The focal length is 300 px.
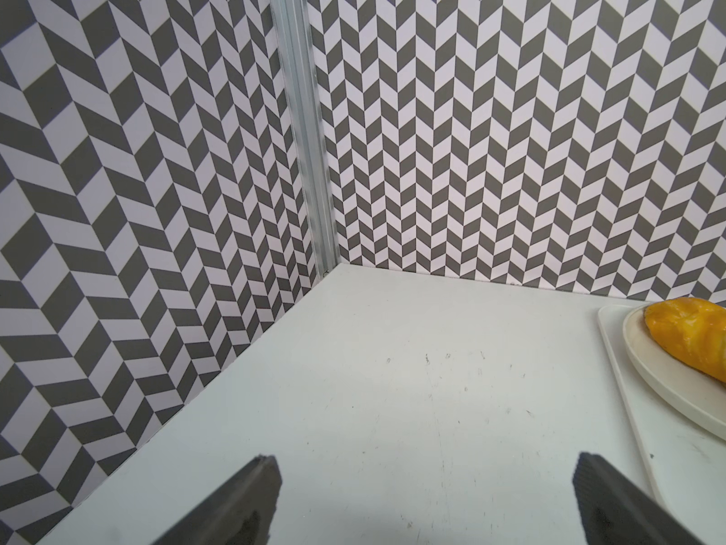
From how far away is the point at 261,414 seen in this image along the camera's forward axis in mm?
279

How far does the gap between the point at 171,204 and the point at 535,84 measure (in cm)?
42.0

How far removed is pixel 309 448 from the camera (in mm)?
246

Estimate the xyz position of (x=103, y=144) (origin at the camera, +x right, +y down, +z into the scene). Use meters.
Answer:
(-0.198, -0.092, 0.265)

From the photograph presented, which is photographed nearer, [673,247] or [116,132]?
[116,132]

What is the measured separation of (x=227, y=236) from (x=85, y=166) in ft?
0.45

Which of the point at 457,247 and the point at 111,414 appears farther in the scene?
the point at 457,247

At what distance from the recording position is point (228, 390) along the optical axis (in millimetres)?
305

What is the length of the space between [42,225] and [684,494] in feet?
1.56

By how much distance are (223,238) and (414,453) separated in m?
0.30

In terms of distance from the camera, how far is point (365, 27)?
403 millimetres

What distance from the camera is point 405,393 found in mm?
281

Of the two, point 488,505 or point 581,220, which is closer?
point 488,505

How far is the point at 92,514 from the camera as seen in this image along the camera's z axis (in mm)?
224

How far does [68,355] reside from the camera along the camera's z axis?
0.853 feet

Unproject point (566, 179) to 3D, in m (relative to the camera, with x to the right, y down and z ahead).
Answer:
(0.272, -0.115, 0.380)

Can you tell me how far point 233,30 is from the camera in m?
0.35

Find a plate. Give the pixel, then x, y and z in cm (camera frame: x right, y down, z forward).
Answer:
(652, 377), at (26.0, 8.8, 24.2)
